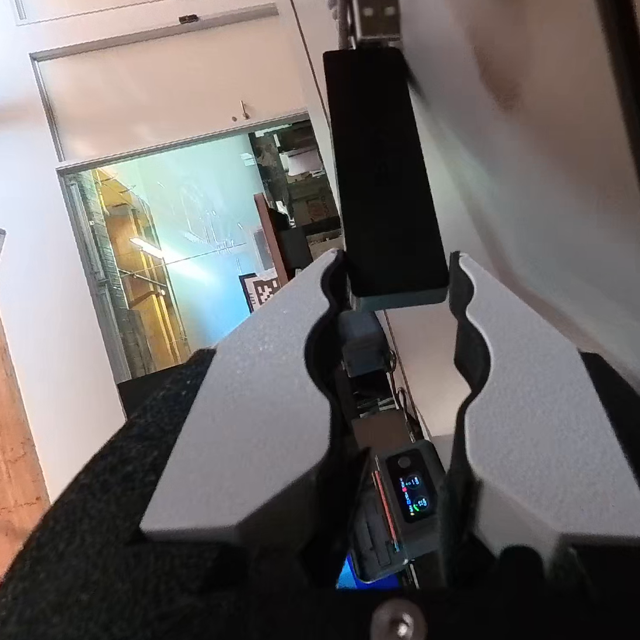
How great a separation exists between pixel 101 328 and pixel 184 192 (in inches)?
49.30

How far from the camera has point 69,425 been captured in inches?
154.19

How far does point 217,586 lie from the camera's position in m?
0.065

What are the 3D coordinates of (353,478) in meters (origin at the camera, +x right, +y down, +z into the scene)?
(0.036, 0.153, 0.466)

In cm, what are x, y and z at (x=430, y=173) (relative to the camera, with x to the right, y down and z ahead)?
(4.6, -6.0, 18.6)

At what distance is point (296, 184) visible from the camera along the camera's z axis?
420.0 cm

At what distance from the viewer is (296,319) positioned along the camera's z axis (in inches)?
4.09

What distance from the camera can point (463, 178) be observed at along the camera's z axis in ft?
0.501

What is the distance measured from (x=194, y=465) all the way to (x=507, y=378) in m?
0.055

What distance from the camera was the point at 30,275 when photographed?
3.983 meters

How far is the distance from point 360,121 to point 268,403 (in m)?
0.119

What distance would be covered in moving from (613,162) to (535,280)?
0.158 ft

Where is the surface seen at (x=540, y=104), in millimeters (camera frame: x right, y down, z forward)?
(48, -47, 95)

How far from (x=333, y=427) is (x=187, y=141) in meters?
4.317

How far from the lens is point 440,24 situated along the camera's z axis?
0.440ft

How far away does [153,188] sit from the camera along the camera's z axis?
408.6 centimetres

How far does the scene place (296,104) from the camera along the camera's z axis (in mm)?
4057
